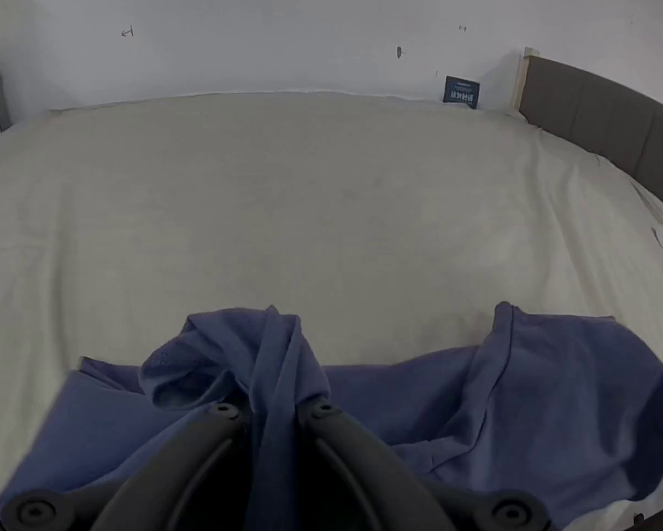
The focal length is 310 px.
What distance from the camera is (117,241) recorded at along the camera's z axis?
0.241 meters

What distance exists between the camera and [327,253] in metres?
0.270

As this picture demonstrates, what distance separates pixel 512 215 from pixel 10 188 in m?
0.752

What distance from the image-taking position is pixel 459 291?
25.8cm

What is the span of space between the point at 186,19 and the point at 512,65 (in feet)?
4.421

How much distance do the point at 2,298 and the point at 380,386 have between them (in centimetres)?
31.6

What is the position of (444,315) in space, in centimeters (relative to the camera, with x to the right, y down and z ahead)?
(8.9, 3.9, 23.5)

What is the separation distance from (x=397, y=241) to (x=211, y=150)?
1.025 ft

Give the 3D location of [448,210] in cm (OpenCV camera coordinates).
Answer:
(14.4, -6.5, 36.1)

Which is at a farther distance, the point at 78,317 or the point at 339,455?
the point at 78,317

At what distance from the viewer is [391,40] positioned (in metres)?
0.951

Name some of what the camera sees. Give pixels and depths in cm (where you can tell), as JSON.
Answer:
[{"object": "bed", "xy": [261, 205], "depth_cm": 31.5}, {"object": "blue cotton short-sleeved shirt", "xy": [544, 397]}]

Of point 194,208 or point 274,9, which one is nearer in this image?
point 194,208

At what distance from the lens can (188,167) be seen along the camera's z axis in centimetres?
37.0

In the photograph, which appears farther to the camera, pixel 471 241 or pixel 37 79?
pixel 37 79

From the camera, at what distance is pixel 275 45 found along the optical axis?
0.885m

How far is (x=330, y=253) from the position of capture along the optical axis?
0.887ft

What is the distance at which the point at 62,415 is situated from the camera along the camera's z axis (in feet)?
0.383
